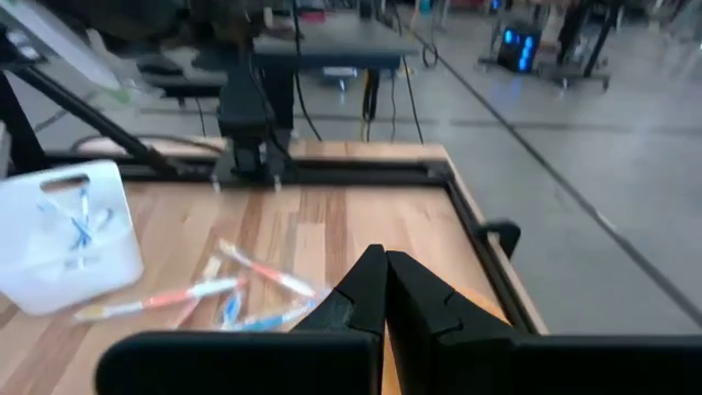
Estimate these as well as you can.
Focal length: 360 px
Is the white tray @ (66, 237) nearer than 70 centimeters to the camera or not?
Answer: yes
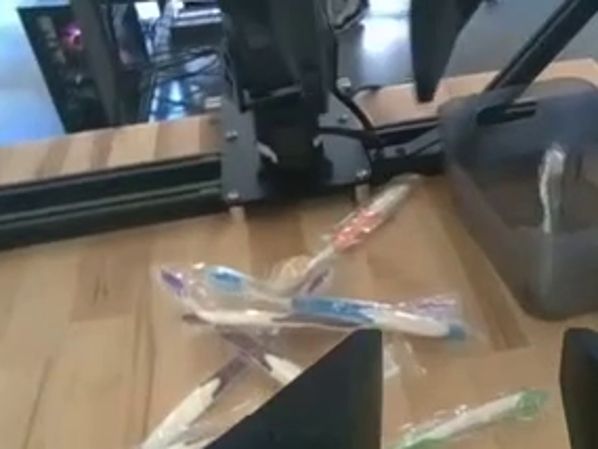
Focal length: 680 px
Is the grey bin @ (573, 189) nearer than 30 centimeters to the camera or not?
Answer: no
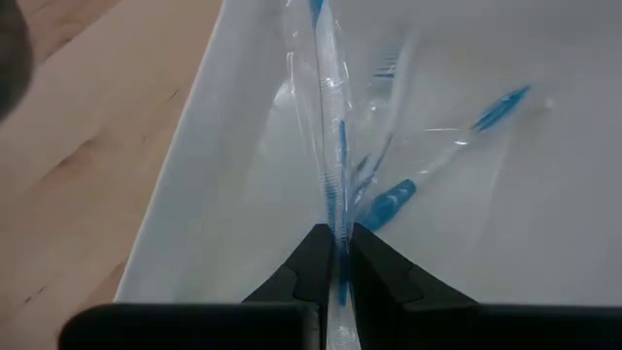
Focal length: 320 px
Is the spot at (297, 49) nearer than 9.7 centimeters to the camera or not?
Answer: no
